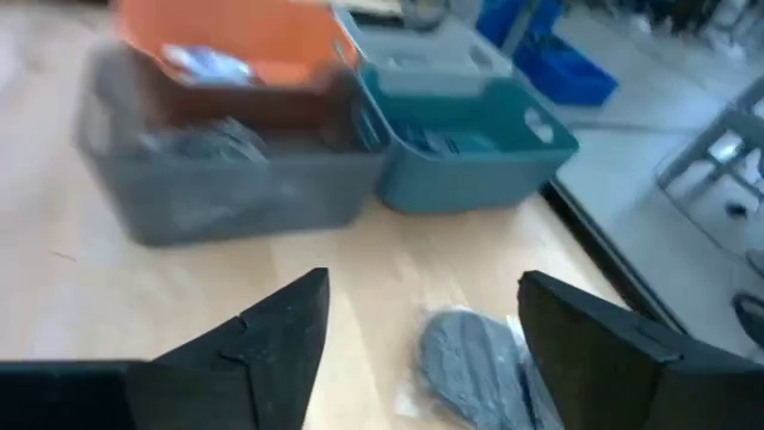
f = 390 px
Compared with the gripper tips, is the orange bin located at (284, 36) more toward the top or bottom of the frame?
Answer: top
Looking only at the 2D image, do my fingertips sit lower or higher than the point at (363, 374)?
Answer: higher
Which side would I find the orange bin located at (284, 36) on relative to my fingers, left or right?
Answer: left
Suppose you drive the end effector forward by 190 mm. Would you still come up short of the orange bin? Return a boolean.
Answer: true
